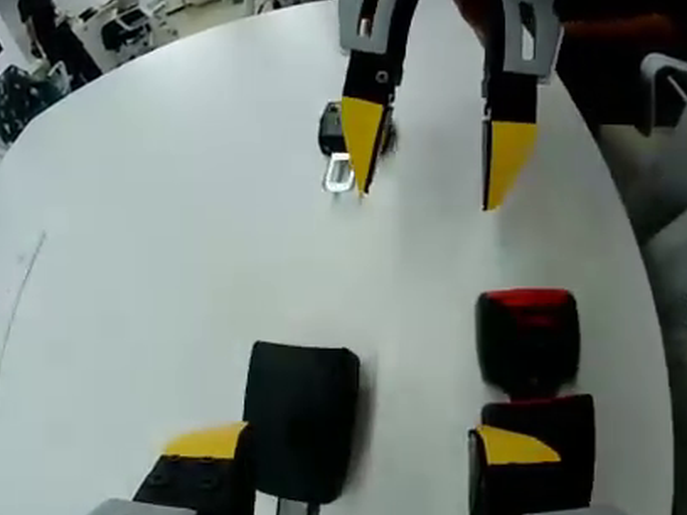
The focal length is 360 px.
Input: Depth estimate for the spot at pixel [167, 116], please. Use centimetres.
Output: The spot at pixel [167, 116] sits about 35.9cm away.
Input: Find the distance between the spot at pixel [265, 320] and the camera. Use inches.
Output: Roughly 8.0in.
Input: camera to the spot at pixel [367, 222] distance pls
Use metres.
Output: 0.226m from the camera.
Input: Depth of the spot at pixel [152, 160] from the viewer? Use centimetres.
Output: It's about 31.6cm away.
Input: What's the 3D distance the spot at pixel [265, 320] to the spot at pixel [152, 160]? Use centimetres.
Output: About 22.9cm apart.
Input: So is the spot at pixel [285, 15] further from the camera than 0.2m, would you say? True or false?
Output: true
